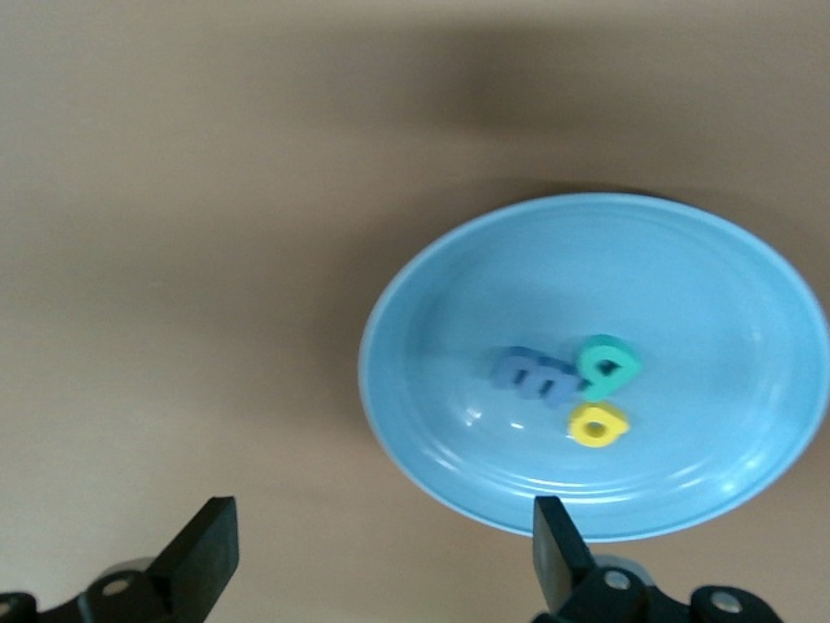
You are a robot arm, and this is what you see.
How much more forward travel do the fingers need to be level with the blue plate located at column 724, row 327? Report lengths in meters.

0.048

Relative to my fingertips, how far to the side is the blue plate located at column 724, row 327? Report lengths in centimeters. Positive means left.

-13.7

